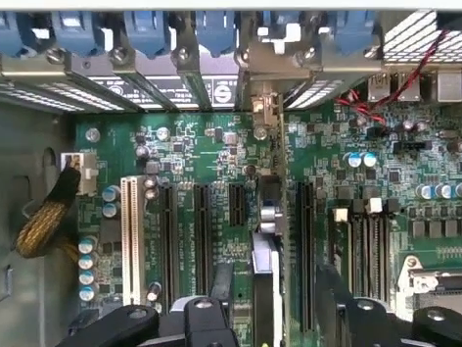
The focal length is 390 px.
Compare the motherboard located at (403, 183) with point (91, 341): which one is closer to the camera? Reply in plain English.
It looks like point (91, 341) is nearer.
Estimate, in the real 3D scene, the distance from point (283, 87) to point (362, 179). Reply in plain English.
It comes to 11.1 cm.
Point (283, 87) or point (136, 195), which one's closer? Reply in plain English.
Should be point (283, 87).
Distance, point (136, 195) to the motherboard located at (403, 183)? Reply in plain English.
About 16.1 cm, straight-line.
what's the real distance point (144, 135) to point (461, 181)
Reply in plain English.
Best guess: 19.8 cm.
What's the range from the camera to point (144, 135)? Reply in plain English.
Somewhere near 23.3 cm.
